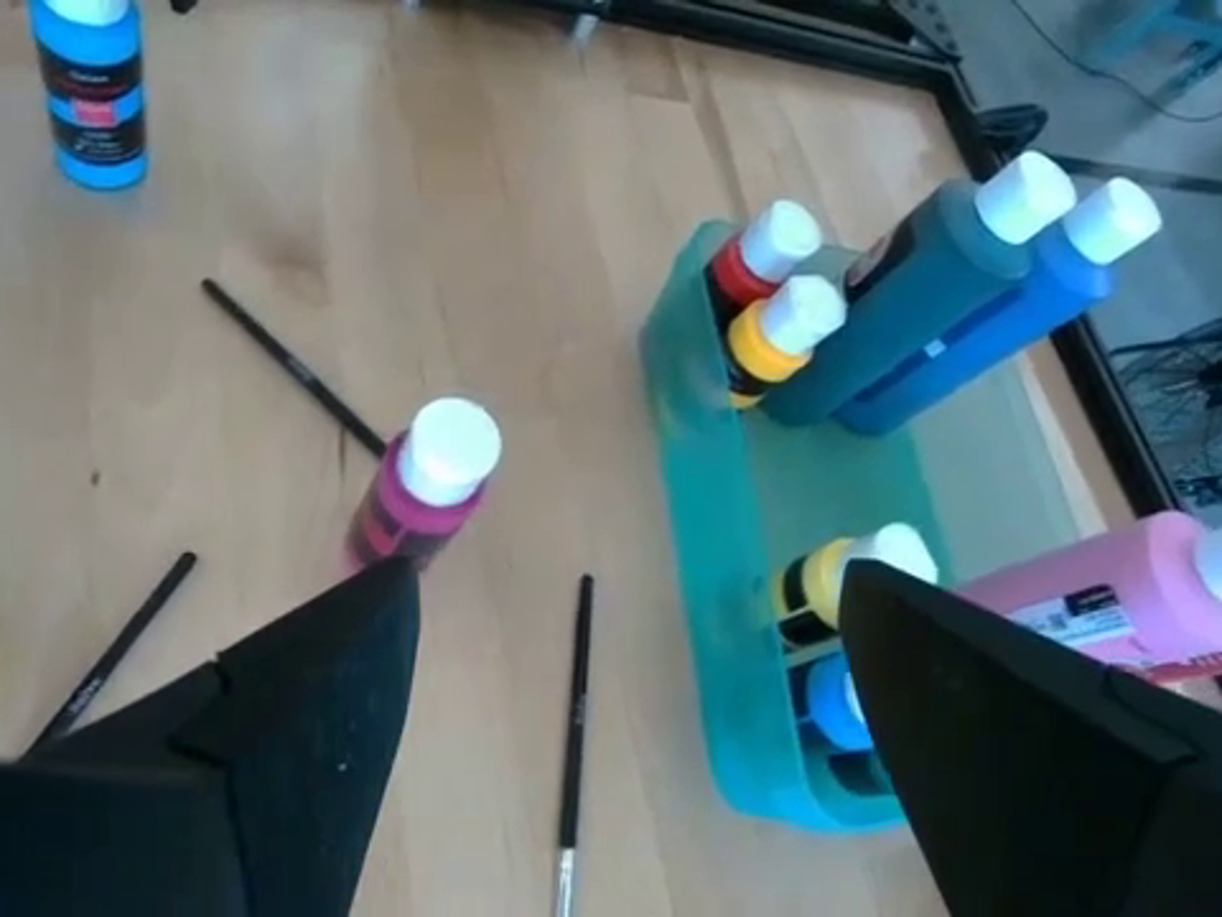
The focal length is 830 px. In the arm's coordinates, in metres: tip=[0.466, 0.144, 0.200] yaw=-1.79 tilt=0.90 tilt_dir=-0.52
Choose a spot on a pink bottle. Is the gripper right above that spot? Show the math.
Pink bottle: at (1151, 594)
Spot straight below the gripper: (379, 774)
Offset right in the picture ≈ 0.235 m
Offset up in the picture ≈ 0.053 m
Picture right, in the arm's axes = (cos(yaw), sin(yaw)) = (cos(-1.79), sin(-1.79)) = (-0.217, -0.976)
Picture up, in the arm's axes = (-sin(yaw), cos(yaw)) = (0.976, -0.217)
Move = offset right · picture right + offset up · picture up = 0.235 · (-0.217, -0.976) + 0.053 · (0.976, -0.217) = (0.001, -0.241) m
New position = tip + move = (0.466, 0.144) + (0.001, -0.241) = (0.467, -0.097) m
Distance to move = √(0.001² + (-0.241)²) = 0.241 m
Lined up (within 0.02 m)? 0.241 ≥ 0.02, so no
